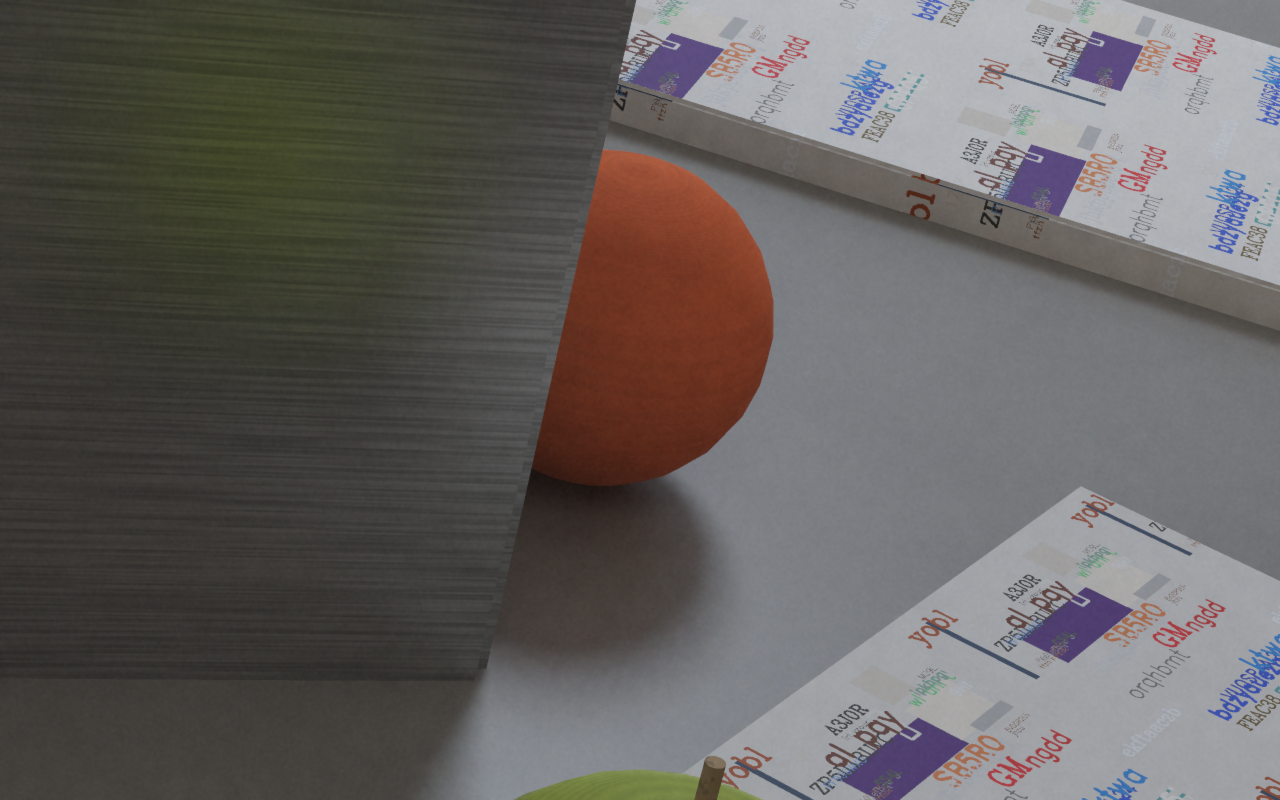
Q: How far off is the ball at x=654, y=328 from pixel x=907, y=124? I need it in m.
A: 0.200
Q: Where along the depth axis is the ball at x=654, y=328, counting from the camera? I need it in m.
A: 0.547
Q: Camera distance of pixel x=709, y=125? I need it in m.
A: 0.718
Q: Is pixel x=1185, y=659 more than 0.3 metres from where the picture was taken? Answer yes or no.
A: yes
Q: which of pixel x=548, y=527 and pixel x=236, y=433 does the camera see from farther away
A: pixel x=548, y=527
